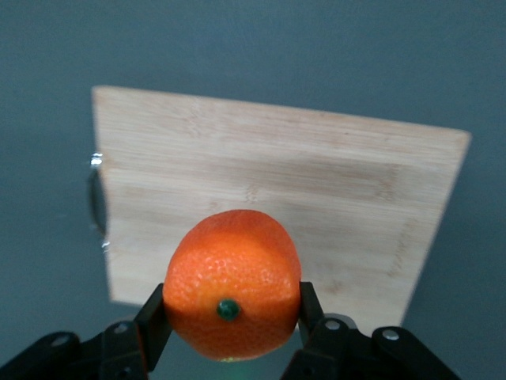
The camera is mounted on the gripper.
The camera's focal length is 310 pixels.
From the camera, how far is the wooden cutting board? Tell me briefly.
Approximately 288 mm.
